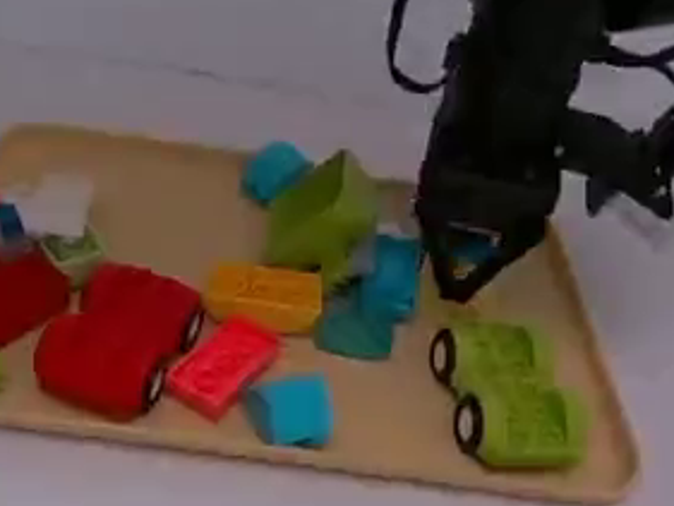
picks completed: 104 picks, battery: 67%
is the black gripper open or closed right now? Hard to tell, the dark, blurry view doesn't show the jaws clearly.
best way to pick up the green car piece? grip the body, avoid the wheels
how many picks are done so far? 104 picks have been completed.
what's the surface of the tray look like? plain light tan, wood-like
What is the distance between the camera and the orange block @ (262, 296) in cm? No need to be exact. 51 centimetres
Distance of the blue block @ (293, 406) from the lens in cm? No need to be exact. 45 centimetres
